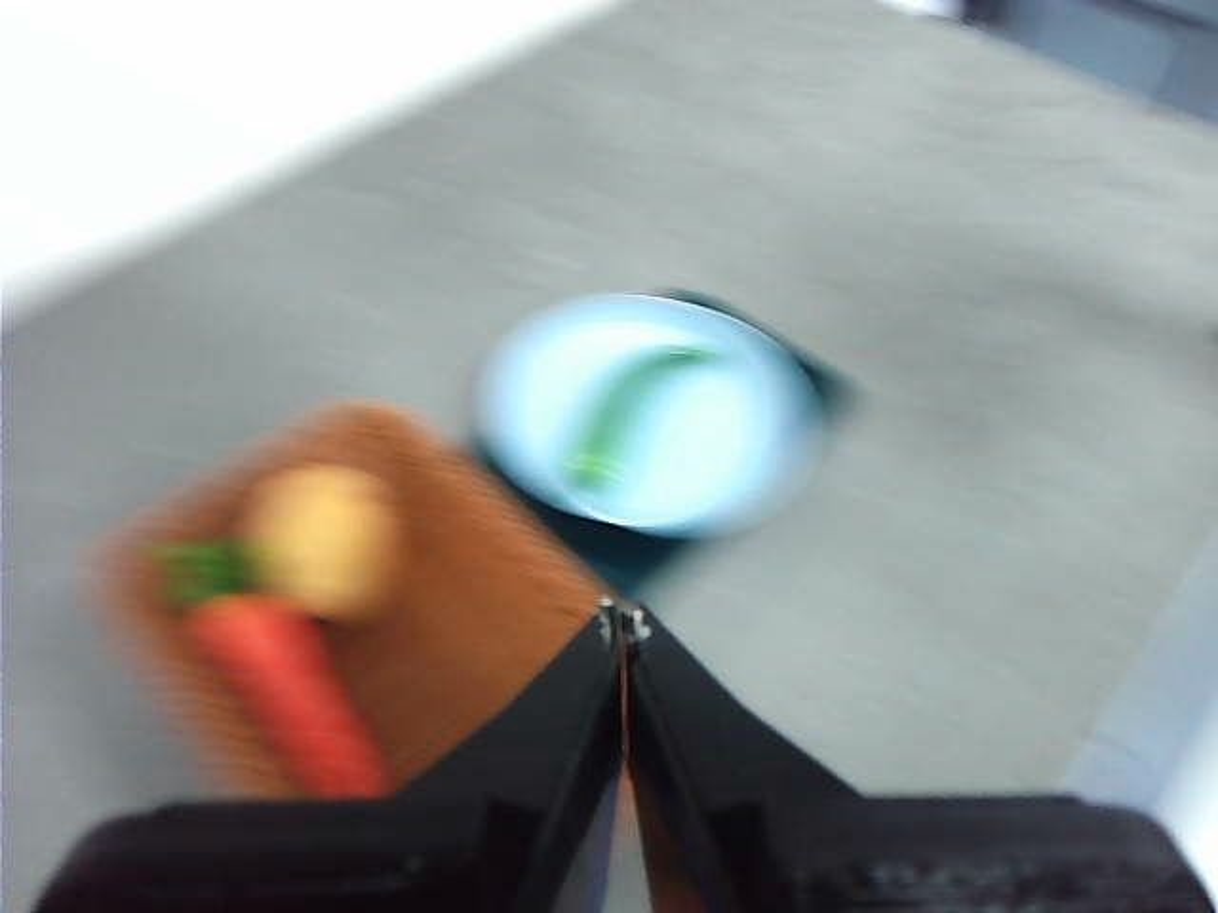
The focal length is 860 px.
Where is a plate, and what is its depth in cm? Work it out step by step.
Location: (743, 466)
Edge pixels: (485, 370), (809, 455)
Apparent size = √((809 - 485)² + (455 - 370)²) = 335 px
Real size ≈ 24.5 cm
Distance = focal length × real size / apparent size = 860 × 24.5 / 335 = 62.9 cm
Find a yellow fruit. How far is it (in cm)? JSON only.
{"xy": [322, 543], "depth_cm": 47.3}
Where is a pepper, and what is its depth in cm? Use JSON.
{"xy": [608, 413], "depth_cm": 61.1}
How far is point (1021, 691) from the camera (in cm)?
48.6
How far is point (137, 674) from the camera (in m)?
0.502
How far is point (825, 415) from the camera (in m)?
0.610
